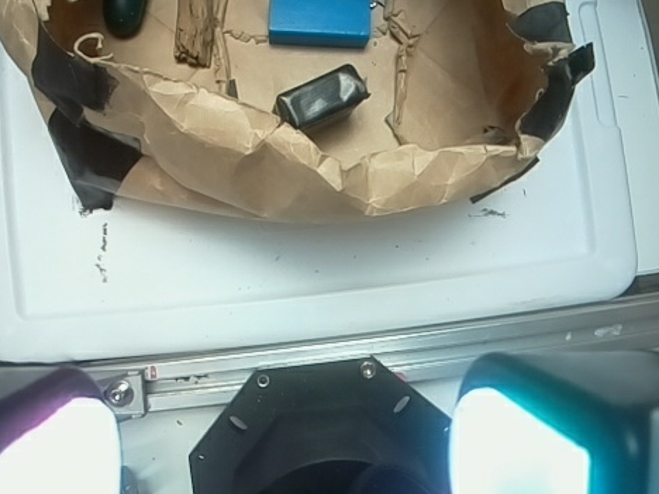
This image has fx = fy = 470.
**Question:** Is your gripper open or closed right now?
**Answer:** The gripper looks open, with a wide gap between its two fingers.

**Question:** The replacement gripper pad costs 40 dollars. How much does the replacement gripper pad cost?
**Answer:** 40 dollars

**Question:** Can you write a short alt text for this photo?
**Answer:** A crumpled brown paper bag with a few small objects inside rests on a white plastic surface, seen from above a robot gripper.

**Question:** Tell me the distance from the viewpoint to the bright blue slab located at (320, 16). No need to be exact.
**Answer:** That's 11 inches.

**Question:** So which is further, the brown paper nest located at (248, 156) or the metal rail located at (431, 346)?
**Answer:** The metal rail is further.

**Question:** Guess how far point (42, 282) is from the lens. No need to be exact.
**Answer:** Maybe 11 inches.

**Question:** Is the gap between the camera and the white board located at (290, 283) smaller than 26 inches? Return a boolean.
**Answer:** true

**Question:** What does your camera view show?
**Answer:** It shows an open brown paper bag patched with black tape on a white surface, holding a blue block, a shiny black block and a brown piece that looks like wood, with a metal rail and the gripper nearer the camera.

